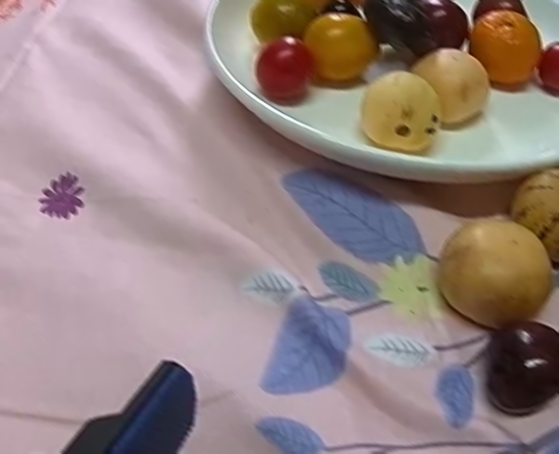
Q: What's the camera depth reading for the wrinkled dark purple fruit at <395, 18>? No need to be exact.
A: 245 millimetres
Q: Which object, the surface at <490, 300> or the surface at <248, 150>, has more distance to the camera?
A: the surface at <248, 150>
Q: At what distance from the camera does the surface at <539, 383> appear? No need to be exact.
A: 152 millimetres
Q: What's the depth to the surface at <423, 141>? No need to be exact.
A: 233 millimetres
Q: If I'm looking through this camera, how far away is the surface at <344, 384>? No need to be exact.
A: 176 millimetres
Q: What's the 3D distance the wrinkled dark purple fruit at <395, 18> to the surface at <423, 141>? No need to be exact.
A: 70 millimetres
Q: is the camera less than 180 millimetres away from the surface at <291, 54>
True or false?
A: false
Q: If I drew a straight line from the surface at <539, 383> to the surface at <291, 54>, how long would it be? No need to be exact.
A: 193 millimetres
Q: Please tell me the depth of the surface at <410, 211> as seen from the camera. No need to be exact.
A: 227 millimetres
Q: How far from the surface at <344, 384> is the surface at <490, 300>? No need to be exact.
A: 61 millimetres
